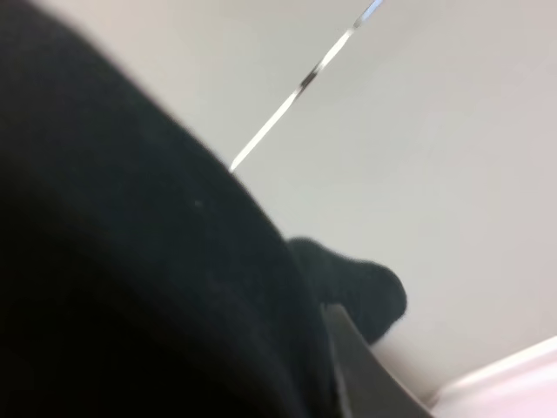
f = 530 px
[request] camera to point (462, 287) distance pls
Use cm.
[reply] About 61.0 centimeters
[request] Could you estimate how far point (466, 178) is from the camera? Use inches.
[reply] About 20.9 inches
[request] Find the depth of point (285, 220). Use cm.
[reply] About 64.7 centimeters
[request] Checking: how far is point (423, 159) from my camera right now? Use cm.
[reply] About 53.7 centimeters
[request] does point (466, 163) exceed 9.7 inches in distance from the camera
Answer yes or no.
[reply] Yes
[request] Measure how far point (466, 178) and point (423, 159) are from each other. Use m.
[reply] About 0.046 meters
